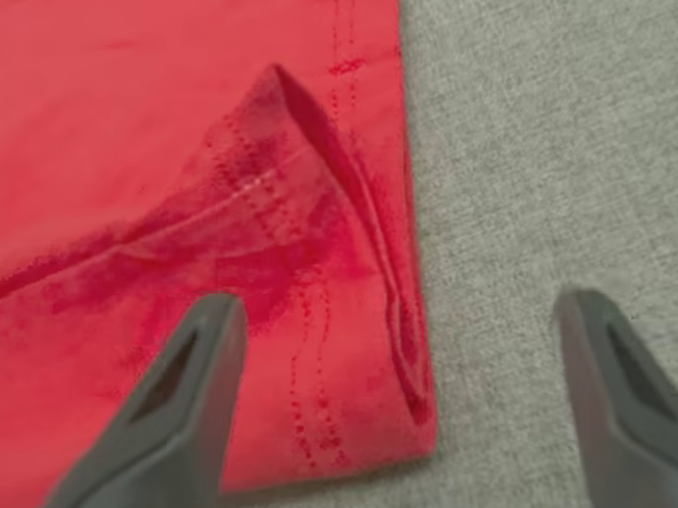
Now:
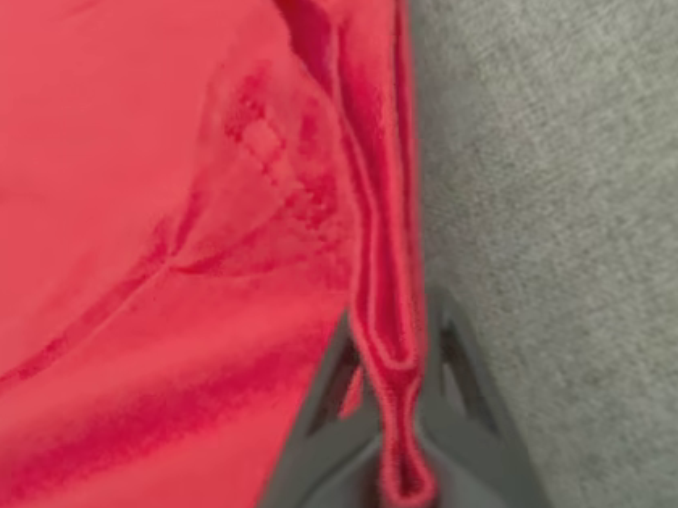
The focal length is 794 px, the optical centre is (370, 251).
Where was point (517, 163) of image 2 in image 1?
out of view
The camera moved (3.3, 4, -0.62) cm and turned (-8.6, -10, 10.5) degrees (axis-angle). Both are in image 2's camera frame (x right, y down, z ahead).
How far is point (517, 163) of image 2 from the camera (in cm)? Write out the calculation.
Match in image 1: out of view, so can't triangulate
Depth ≈ 11.4 cm
